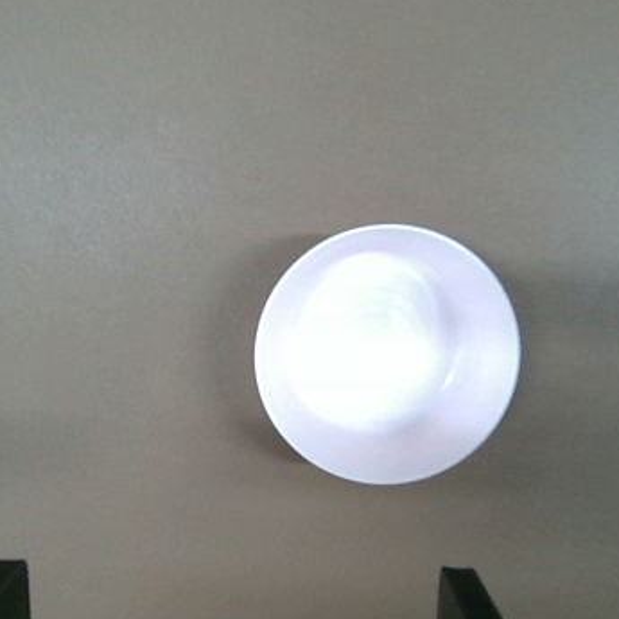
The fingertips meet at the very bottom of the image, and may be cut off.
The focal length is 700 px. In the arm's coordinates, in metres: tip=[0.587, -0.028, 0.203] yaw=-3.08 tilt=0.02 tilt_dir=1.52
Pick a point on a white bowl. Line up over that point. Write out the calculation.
White bowl: pixel (386, 354)
Where the gripper would land: (260, 420)
Gap right in the picture ≈ 0.065 m
Gap up in the picture ≈ 0.035 m
Picture right, in the arm's axes = (cos(yaw), sin(yaw)) = (cos(-3.08), sin(-3.08)) = (-0.998, -0.062)
Picture up, in the arm's axes = (-sin(yaw), cos(yaw)) = (0.062, -0.998)
Move = gap right × picture right + gap up × picture up = 0.065 × (-0.998, -0.062) + 0.035 × (0.062, -0.998) = (-0.063, -0.039) m
New position = tip + move = (0.587, -0.028) + (-0.063, -0.039) = (0.524, -0.067) m
Distance to move = √((-0.063)² + (-0.039)²) = 0.074 m
Lined up before moving (within 0.02 m)? 0.074 ≥ 0.02, so no
